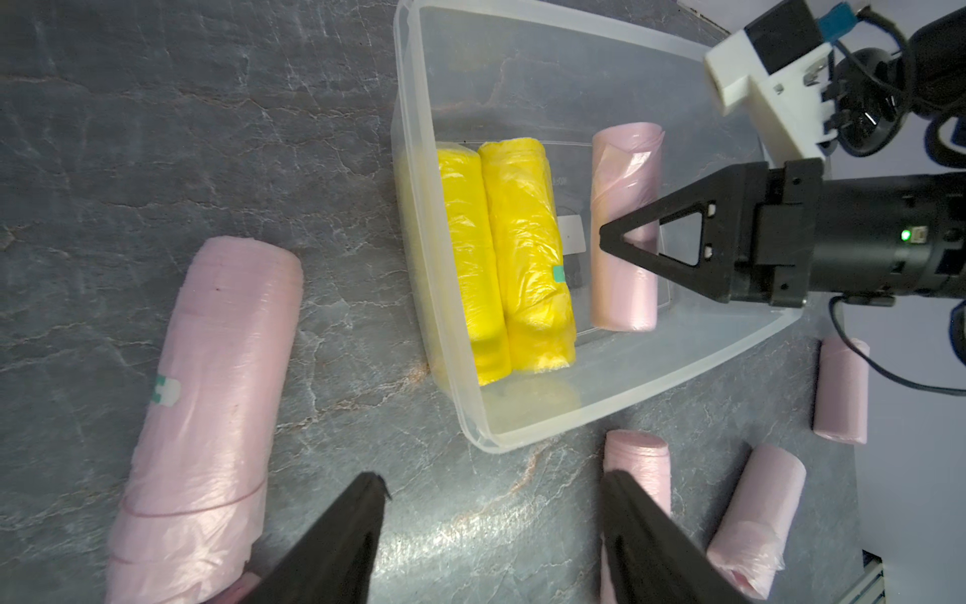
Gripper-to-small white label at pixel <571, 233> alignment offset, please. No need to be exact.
About 0.07 m to the right and 0.00 m up.
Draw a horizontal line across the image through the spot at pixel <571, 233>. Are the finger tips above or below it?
The finger tips appear below the spot at pixel <571, 233> in the image.
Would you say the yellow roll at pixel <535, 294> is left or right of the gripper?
Right, that's it.
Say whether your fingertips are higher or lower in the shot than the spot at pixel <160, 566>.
In the shot, the fingertips appear higher than the spot at pixel <160, 566>.
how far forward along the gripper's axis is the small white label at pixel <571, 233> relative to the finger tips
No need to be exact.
I'd say 0.22 m.
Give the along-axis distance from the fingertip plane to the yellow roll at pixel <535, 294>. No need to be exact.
I'd say 0.12 m.
